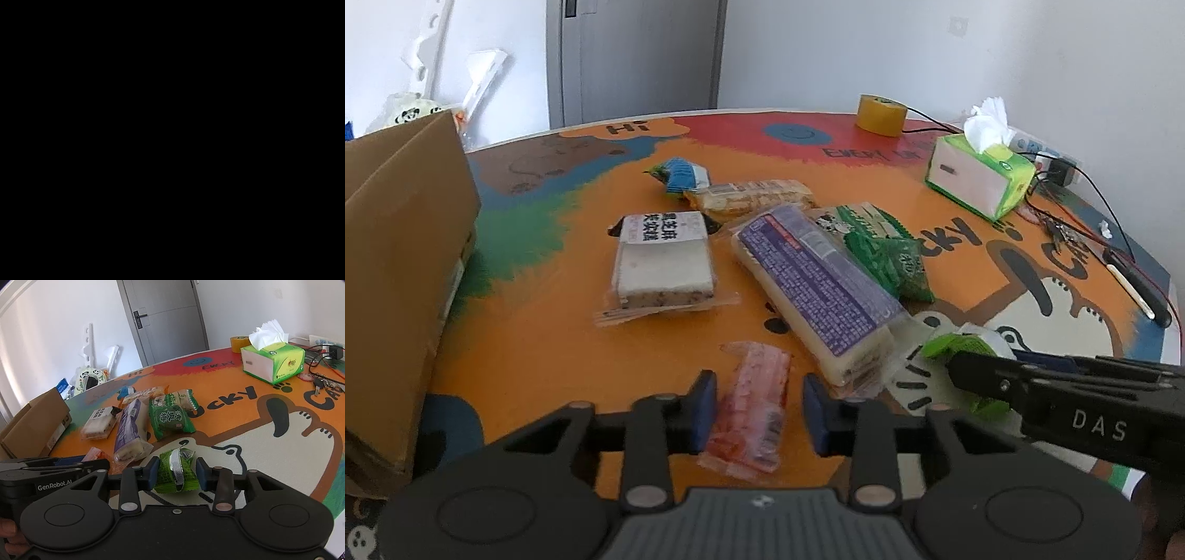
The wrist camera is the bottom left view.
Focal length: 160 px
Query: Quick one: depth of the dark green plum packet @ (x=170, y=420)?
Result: 21.2 cm
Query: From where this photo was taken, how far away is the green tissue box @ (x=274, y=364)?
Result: 24.2 cm
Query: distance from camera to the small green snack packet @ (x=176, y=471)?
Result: 12.3 cm
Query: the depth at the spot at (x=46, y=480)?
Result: 8.9 cm
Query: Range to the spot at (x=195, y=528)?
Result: 4.6 cm
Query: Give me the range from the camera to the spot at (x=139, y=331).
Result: 165.4 cm
